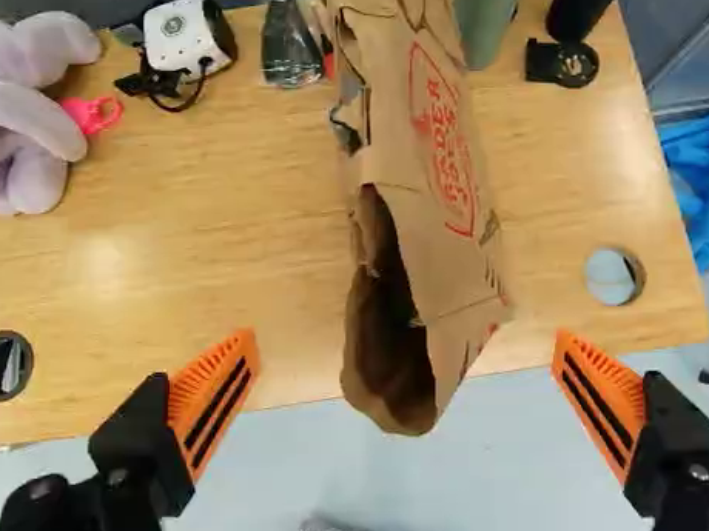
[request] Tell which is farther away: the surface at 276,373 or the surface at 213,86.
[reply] It's the surface at 213,86.
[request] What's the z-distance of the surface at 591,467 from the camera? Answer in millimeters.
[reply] Depth: 1002 mm.
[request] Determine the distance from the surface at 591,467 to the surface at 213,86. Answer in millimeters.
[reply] Straight line: 1323 mm.
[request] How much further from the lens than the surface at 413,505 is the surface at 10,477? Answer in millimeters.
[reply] Around 215 mm deeper.
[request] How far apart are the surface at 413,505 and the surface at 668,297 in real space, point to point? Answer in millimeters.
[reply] I get 959 mm.
